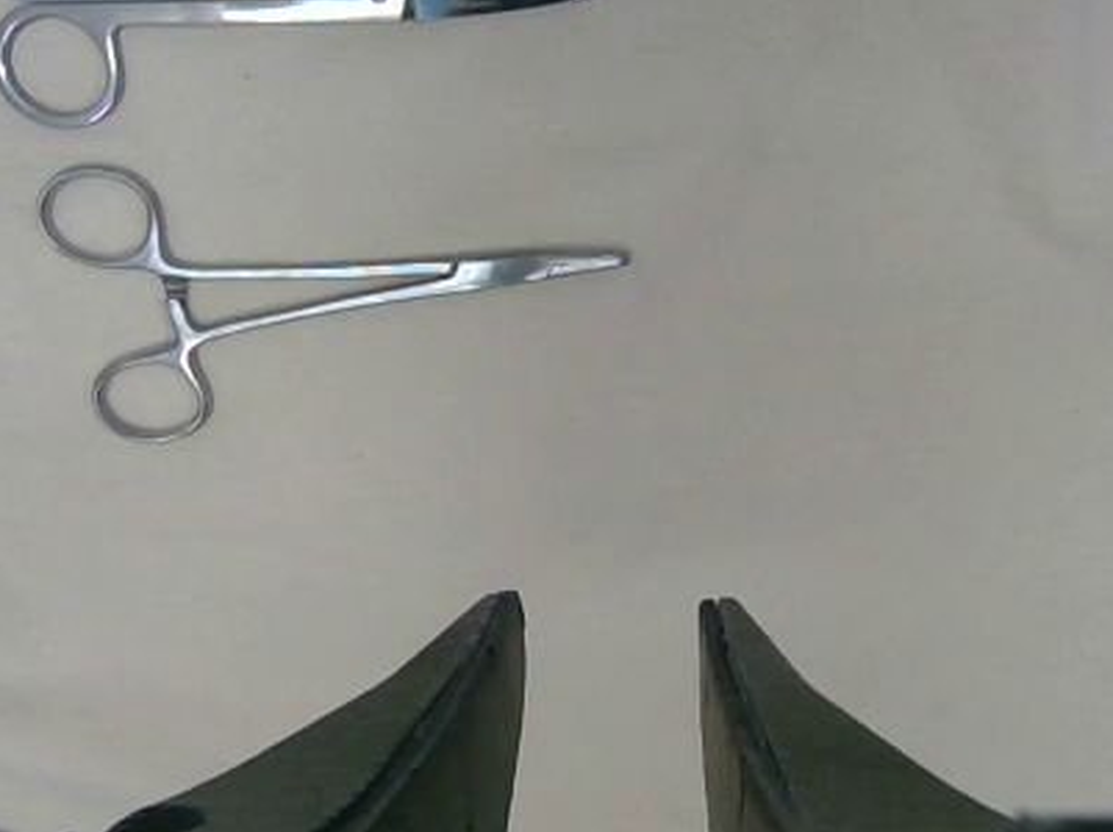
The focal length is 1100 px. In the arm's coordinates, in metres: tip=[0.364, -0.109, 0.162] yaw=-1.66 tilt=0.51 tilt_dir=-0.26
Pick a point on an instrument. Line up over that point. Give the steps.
Instrument: at (98, 1)
Where the gripper would land: (589, 349)
Error right in the image ~ -0.109 m
Error up in the image ~ 0.083 m
Image right, in the arm's axes = (cos(yaw), sin(yaw)) = (cos(-1.66), sin(-1.66)) = (-0.089, -0.996)
Image up, in the arm's axes = (-sin(yaw), cos(yaw)) = (0.996, -0.089)
Move = error right * image right + error up * image up = -0.109 * (-0.089, -0.996) + 0.083 * (0.996, -0.089) = (0.092, 0.101) m
New position = tip + move = (0.364, -0.109) + (0.092, 0.101) = (0.456, -0.008) m
Distance to move = sqrt(0.092**2 + 0.101**2) = 0.137 m
Lined up to begin with (within 0.02 m)? 0.137 >= 0.02, so no
